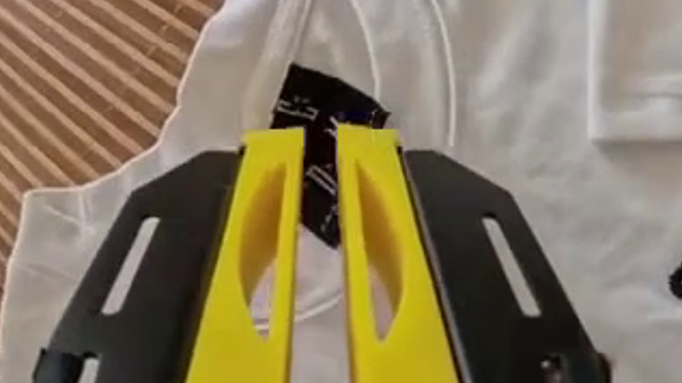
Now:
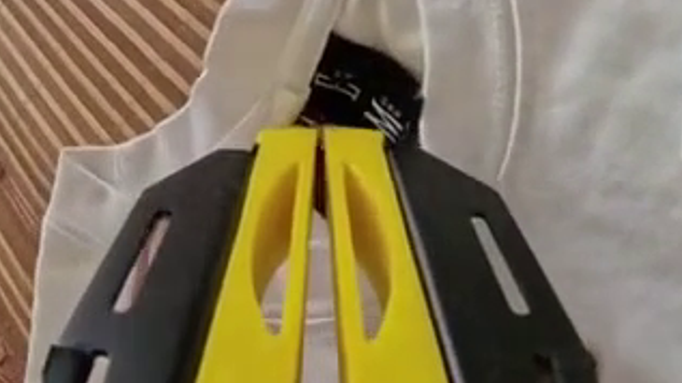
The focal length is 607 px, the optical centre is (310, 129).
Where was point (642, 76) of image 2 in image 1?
[551, 80]
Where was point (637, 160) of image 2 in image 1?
[554, 145]
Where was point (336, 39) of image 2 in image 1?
[296, 69]
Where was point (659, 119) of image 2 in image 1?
[568, 111]
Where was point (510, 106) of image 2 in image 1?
[447, 113]
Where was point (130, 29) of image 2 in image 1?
[87, 74]
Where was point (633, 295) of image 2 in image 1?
[566, 254]
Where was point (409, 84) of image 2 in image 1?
[364, 103]
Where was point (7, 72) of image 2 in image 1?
out of view
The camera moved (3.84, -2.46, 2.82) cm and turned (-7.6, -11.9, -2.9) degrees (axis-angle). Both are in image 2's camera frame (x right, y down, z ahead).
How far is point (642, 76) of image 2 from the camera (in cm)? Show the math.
Same point in image 1: (551, 80)
Lens distortion: too large to triangulate
Estimated depth ≈ 16.7 cm
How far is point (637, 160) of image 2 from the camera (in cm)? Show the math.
Same point in image 1: (554, 145)
Lens distortion: too large to triangulate
Estimated depth ≈ 16.7 cm
